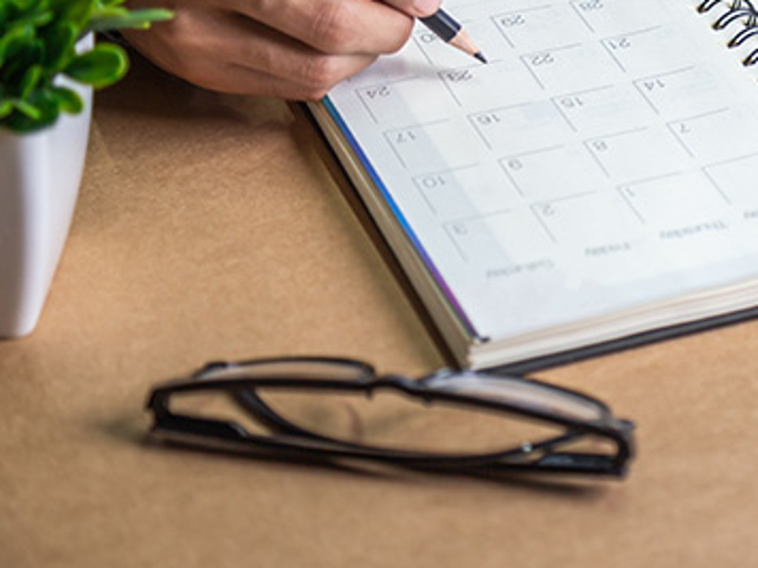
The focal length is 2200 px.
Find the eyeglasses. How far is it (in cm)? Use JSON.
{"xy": [390, 418], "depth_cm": 57.6}
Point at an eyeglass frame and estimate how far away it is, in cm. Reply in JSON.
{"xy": [384, 454], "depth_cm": 56.2}
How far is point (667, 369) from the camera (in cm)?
59.6
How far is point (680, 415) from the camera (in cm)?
58.4
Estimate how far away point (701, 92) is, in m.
0.671
